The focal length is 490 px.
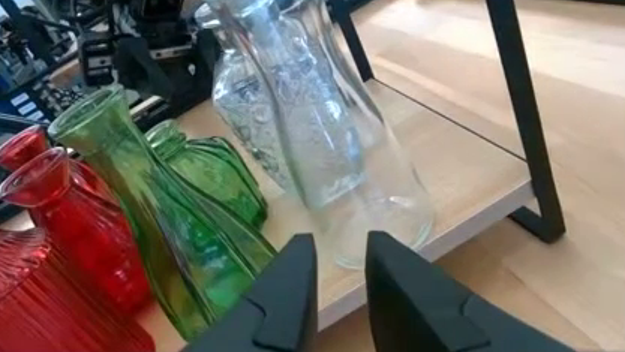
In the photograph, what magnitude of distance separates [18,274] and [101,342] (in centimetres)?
5.4

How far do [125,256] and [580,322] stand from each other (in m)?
0.24

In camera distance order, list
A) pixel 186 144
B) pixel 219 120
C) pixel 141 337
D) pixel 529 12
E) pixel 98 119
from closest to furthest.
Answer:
pixel 98 119 → pixel 141 337 → pixel 186 144 → pixel 529 12 → pixel 219 120

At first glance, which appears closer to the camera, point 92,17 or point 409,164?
point 409,164

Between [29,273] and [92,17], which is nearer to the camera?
[29,273]

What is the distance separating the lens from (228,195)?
0.28 m

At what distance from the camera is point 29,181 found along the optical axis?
0.24m

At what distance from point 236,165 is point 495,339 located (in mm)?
240

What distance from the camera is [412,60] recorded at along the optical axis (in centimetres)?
49.2

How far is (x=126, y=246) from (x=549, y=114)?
0.940ft

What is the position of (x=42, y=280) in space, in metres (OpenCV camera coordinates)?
(-0.119, 0.046, 0.206)

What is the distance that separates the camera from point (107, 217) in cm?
27.6

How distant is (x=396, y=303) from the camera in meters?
0.08

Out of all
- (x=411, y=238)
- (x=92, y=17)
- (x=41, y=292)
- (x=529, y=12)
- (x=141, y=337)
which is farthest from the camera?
(x=92, y=17)

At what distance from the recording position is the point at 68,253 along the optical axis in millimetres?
230

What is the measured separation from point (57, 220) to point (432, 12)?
471 mm

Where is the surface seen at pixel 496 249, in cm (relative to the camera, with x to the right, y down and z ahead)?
(9.8, 3.9, 26.4)

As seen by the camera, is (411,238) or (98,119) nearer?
(98,119)

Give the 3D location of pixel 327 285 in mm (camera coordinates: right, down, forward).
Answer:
(7, 54, 243)

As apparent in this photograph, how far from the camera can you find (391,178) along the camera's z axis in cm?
24.3

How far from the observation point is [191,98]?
67.0cm

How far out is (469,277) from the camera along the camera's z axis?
10.09 inches

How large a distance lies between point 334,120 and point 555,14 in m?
0.32
